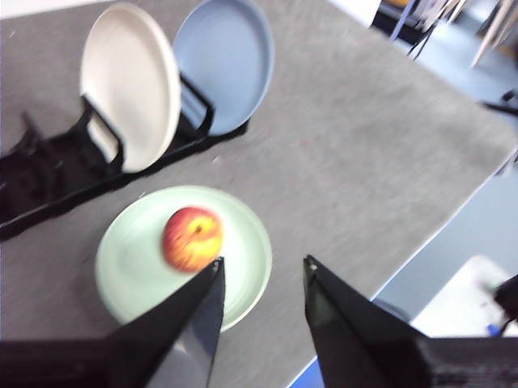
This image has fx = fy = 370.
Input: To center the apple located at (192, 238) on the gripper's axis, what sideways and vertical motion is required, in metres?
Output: 0.082 m left; 0.117 m down.
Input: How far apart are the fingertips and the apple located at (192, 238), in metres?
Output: 0.295 m.
